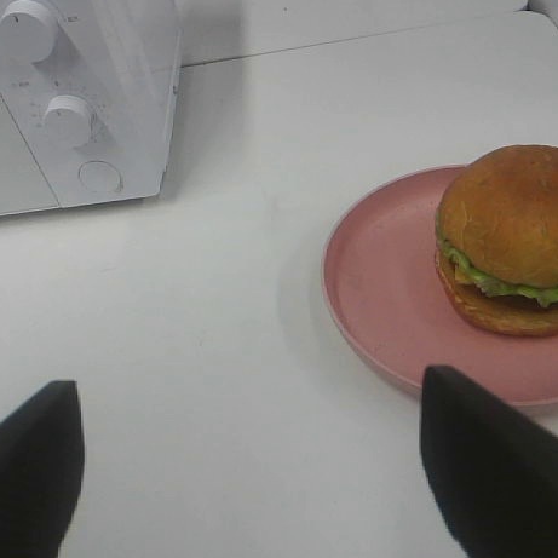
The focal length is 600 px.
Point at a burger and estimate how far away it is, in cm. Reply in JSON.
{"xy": [534, 218], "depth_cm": 33.7}
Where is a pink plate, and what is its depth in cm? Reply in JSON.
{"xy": [391, 309], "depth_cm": 42.5}
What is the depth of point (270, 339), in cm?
43.3
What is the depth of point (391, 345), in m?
0.405
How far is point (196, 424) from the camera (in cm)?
39.9
